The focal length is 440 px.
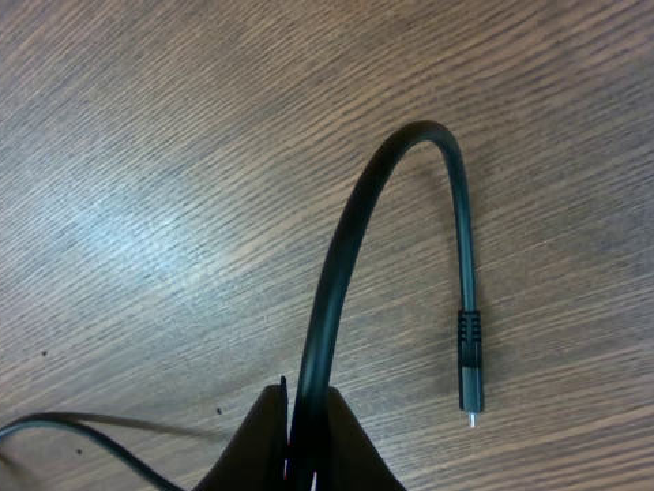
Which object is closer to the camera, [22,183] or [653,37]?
[653,37]

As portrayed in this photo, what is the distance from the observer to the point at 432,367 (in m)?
0.190

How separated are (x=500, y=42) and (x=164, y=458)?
0.250 m

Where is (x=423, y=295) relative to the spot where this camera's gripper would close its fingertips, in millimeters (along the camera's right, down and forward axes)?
(44, -14, 88)

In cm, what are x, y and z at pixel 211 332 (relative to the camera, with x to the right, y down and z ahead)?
(-5.5, 4.1, 20.8)

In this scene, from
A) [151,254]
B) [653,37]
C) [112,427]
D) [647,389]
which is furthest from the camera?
[112,427]

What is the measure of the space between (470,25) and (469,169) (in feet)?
0.165

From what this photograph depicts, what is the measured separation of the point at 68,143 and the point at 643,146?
233 mm

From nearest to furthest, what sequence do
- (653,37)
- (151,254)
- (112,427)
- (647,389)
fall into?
(653,37)
(647,389)
(151,254)
(112,427)

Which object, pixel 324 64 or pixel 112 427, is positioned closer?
pixel 324 64

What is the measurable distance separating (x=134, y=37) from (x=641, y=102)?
19.3cm

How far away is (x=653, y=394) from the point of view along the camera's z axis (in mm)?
174

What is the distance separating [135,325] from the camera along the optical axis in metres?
0.216

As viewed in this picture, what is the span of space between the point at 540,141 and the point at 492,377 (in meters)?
0.095

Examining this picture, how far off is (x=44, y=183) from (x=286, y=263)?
0.128 metres

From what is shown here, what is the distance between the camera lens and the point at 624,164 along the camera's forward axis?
0.158 m

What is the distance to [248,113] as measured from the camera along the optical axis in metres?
0.179

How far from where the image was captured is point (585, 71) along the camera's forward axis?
0.153 metres

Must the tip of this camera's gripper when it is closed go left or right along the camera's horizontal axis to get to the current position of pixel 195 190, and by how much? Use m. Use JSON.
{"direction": "left", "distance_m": 0.053}

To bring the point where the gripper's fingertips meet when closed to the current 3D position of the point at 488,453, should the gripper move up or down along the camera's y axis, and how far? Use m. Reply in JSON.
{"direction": "down", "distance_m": 0.055}

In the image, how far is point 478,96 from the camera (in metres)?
0.161

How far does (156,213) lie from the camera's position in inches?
7.83

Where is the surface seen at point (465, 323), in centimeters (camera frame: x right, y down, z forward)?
(5.4, 3.1, 17.8)

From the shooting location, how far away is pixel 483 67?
6.25 inches

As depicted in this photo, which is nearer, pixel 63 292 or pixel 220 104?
pixel 220 104

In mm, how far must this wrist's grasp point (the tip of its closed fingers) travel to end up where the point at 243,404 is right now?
132

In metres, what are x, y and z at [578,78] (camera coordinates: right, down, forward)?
(0.085, -0.057, 0.154)
